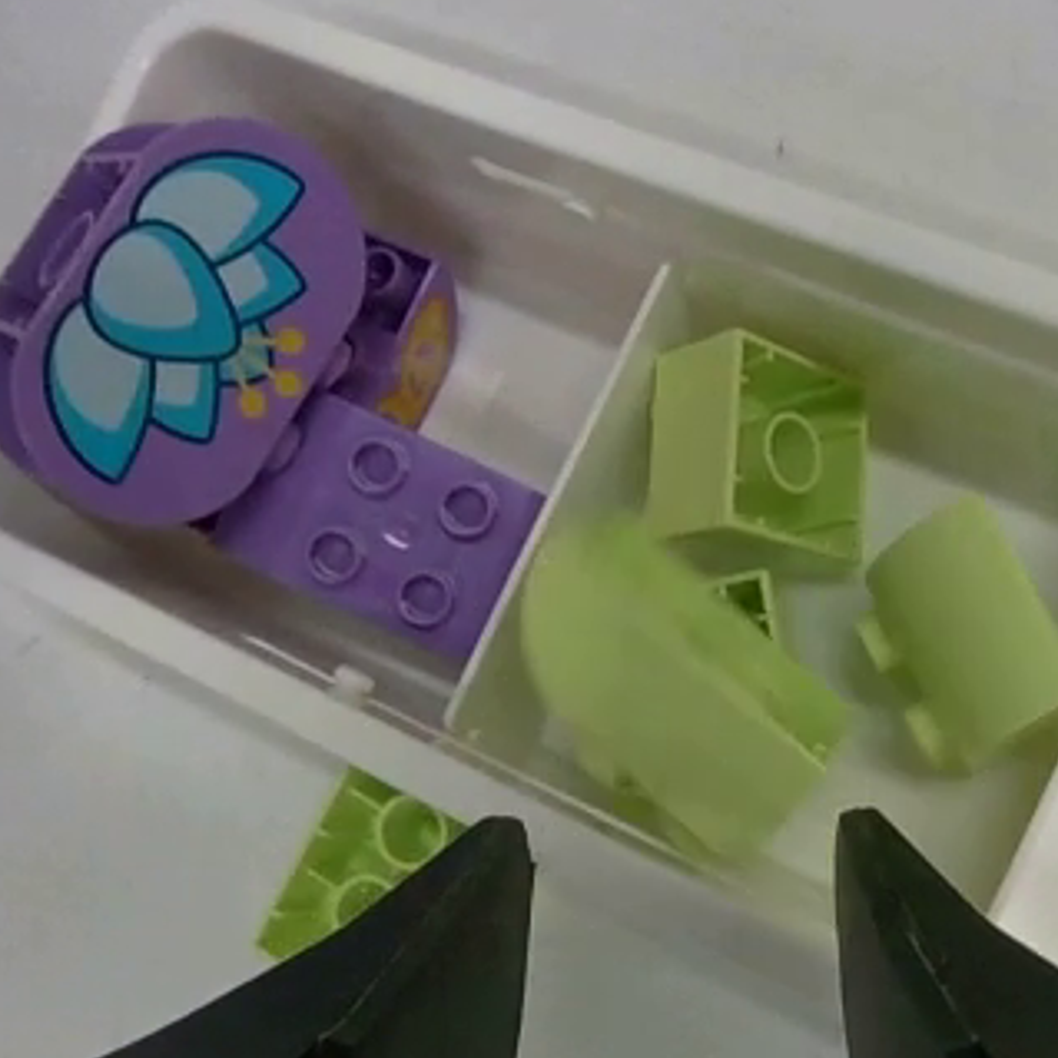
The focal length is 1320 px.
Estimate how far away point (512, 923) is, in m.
0.13
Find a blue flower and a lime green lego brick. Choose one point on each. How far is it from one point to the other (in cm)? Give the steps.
Blue flower: pixel (184, 283), depth ≈ 18.9 cm
Lime green lego brick: pixel (694, 714), depth ≈ 18.4 cm
Difference in the image plane ≈ 9.7 cm
Depth difference = 18.9 − 18.4 = 0.5 cm
Distance = √(difference in the image plane² + depth difference²) = √(9.7² + 0.5²) = 9.7 cm
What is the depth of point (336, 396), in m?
0.21
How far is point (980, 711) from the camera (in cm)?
18.0
